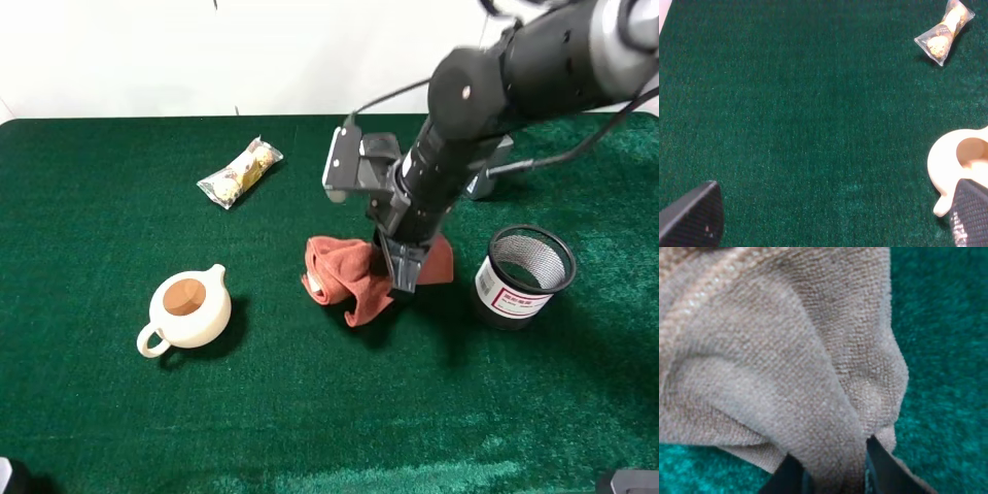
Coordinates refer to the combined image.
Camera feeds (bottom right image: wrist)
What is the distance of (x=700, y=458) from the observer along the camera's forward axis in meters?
0.177

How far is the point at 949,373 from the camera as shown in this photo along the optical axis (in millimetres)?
172

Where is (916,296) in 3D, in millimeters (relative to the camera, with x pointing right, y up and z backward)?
(48, 39, -164)

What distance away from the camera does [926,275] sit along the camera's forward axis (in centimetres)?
16.3

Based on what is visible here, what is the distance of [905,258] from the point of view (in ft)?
0.530

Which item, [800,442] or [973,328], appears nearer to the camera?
[800,442]

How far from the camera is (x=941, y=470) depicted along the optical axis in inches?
7.23

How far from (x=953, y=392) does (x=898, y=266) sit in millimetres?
74

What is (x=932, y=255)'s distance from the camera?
16.2cm

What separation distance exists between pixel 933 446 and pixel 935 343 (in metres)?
0.059

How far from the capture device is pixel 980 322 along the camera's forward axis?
0.168 m

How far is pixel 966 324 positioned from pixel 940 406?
0.152ft

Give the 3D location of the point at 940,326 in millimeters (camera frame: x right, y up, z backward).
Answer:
(62, 23, -167)

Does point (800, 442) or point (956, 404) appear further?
point (956, 404)

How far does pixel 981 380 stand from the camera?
17.4cm

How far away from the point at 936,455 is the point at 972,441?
22mm

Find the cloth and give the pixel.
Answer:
(777, 360)
